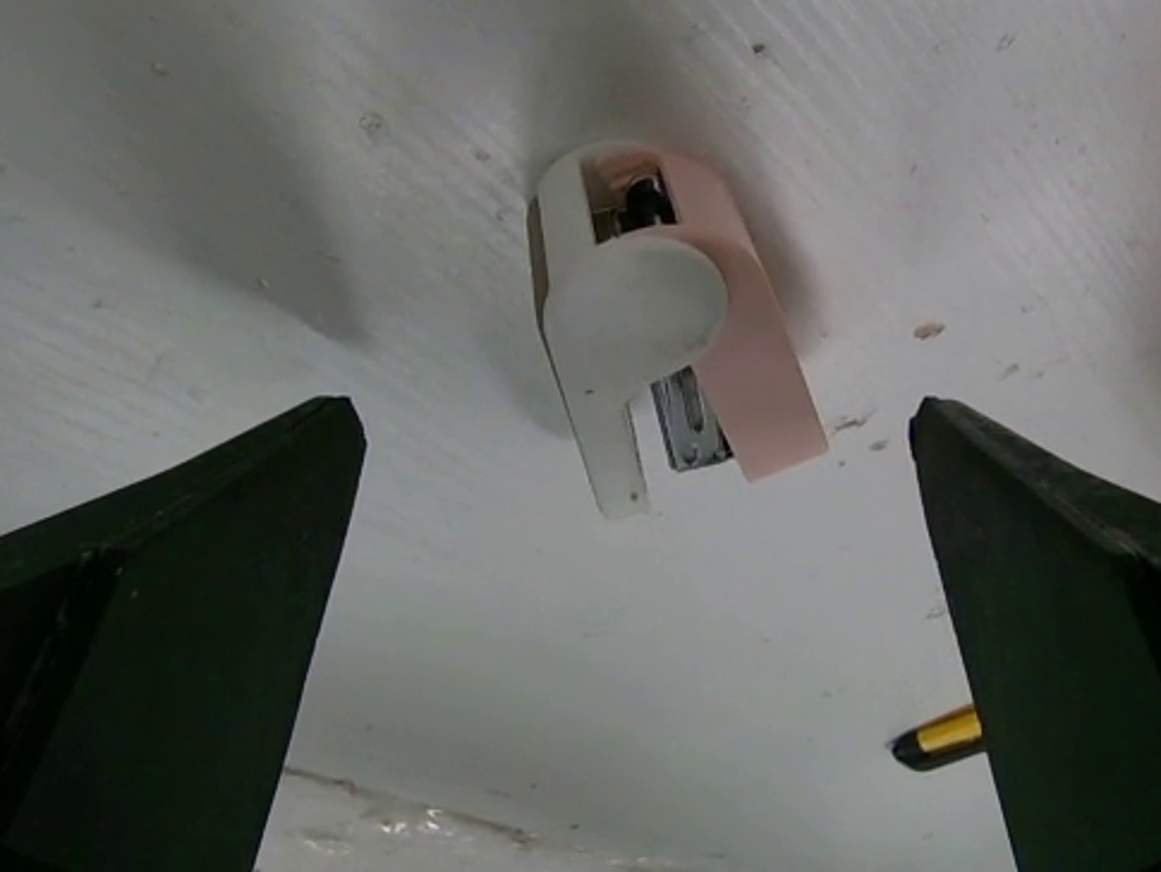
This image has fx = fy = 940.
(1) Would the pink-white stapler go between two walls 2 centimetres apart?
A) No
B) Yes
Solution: A
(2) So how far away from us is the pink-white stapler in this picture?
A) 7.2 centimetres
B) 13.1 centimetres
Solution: B
